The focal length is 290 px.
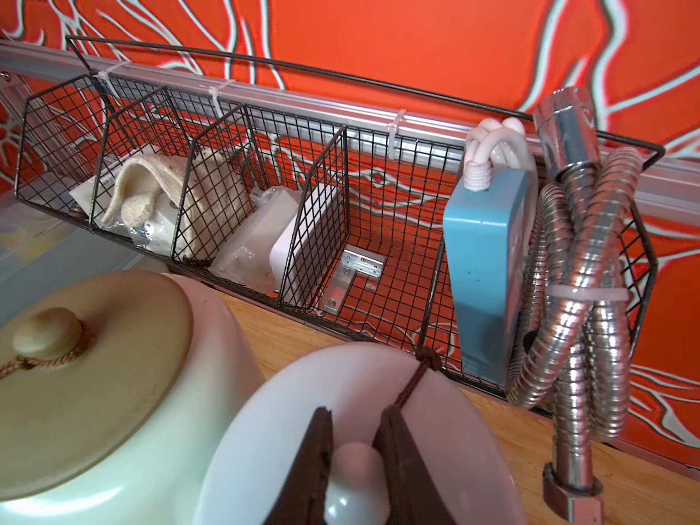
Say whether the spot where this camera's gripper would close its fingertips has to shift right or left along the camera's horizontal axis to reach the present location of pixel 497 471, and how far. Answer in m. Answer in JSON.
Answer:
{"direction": "right", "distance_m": 0.044}

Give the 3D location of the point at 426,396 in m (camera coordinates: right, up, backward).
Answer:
(0.027, -0.043, -0.101)

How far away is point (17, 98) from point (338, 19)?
0.603 m

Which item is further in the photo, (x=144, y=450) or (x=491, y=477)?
(x=144, y=450)

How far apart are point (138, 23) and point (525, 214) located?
444mm

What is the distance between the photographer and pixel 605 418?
12.8 cm

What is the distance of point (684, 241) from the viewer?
24.5 cm

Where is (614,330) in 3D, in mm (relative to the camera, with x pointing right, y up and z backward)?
(108, -26, -117)

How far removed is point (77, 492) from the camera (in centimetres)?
11.6

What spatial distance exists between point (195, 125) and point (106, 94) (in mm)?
130

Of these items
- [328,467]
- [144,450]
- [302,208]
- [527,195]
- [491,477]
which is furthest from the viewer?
[302,208]

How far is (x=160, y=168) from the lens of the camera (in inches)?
10.38

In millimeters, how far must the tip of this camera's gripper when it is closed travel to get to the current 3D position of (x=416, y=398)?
21

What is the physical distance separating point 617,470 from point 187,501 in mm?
570

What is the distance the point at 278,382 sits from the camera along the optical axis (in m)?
0.115

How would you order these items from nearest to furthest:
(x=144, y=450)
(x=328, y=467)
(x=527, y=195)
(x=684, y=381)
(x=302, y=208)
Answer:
(x=328, y=467), (x=144, y=450), (x=527, y=195), (x=302, y=208), (x=684, y=381)

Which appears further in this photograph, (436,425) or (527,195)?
(527,195)

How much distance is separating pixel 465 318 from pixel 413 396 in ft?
0.343

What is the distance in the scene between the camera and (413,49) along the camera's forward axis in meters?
0.238

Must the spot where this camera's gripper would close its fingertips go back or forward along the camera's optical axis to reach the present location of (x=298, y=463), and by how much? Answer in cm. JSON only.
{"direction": "back", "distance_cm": 3.5}

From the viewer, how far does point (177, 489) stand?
13.4 centimetres

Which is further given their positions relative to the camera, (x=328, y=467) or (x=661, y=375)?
(x=661, y=375)

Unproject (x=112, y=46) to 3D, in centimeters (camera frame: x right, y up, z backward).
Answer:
(-29.9, 25.5, -37.1)

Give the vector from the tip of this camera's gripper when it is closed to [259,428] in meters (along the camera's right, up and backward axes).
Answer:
(-0.034, -0.005, -0.007)

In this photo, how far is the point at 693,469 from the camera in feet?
1.398

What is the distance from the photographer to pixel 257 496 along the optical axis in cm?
8.9

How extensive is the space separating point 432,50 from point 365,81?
6.4 cm
